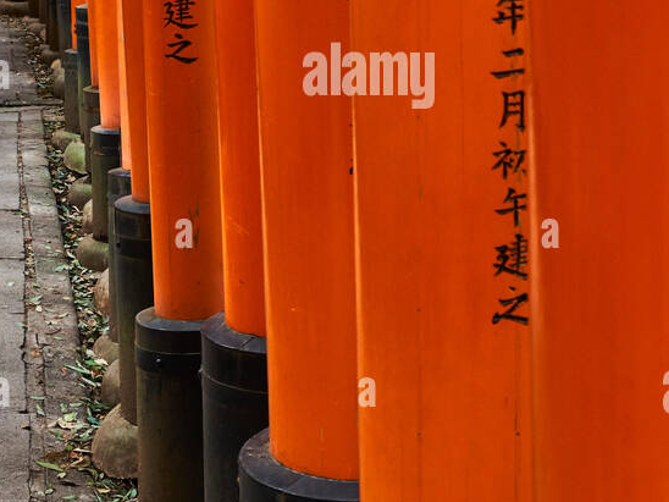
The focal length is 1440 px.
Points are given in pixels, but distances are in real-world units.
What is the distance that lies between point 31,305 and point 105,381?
133 centimetres

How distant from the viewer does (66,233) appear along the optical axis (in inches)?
314

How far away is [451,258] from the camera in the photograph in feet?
6.32

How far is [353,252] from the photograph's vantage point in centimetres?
246

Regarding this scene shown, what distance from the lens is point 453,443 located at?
1.96m

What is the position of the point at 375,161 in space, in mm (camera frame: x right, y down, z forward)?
(55, -121, 1942)

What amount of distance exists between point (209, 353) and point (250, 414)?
0.57 ft

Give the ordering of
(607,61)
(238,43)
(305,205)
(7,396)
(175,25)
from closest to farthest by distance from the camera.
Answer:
1. (607,61)
2. (305,205)
3. (238,43)
4. (175,25)
5. (7,396)

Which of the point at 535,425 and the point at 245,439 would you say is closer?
the point at 535,425

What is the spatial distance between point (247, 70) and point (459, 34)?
1151 millimetres

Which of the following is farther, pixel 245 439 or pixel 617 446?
pixel 245 439

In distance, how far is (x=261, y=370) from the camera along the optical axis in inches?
126

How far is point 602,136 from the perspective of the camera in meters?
1.30

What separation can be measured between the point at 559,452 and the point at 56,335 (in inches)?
198

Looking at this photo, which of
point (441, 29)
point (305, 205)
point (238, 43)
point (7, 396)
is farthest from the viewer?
point (7, 396)

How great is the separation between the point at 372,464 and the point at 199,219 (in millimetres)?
1872

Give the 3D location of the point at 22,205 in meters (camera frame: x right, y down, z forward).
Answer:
(-1.83, -0.27, 8.51)

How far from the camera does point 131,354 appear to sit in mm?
4954

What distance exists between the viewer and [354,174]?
2058mm

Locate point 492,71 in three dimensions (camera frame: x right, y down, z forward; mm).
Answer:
(211, -239, 1902)

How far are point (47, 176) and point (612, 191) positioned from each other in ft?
27.4

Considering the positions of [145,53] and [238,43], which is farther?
[145,53]

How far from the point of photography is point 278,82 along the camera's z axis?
249cm
